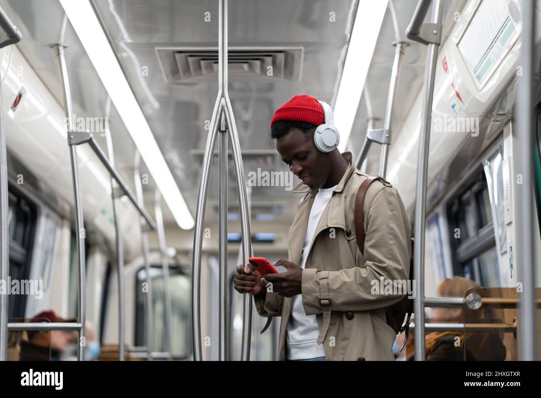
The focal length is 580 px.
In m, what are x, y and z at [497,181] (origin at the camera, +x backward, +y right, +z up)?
(-3.46, 1.34, 0.10)

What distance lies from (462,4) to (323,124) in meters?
1.43

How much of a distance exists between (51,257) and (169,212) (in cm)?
203

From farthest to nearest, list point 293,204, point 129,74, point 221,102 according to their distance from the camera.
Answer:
point 293,204 → point 129,74 → point 221,102

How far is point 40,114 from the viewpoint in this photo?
3906mm

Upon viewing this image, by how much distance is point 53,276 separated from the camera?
6074 mm

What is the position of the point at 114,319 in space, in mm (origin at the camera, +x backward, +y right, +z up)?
(-8703, -2326, -1800)

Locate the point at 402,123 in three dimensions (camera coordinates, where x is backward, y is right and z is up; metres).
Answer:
(-4.07, 0.92, 0.53)

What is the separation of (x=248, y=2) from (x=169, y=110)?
1.48m

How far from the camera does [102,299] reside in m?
8.75

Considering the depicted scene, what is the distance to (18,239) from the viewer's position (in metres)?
5.21

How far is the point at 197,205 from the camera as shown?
202 centimetres

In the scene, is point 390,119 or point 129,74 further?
point 129,74

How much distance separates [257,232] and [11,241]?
12.7ft

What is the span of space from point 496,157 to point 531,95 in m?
2.30

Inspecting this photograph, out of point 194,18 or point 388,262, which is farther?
point 194,18

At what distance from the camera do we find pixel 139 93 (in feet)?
12.1

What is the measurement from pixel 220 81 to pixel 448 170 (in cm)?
236

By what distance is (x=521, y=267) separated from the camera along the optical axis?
1.22 meters

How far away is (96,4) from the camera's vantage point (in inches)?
104

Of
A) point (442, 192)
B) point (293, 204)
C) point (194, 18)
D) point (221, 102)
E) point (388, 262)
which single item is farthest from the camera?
point (293, 204)

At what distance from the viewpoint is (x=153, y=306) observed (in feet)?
31.4

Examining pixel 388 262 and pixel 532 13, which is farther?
pixel 388 262
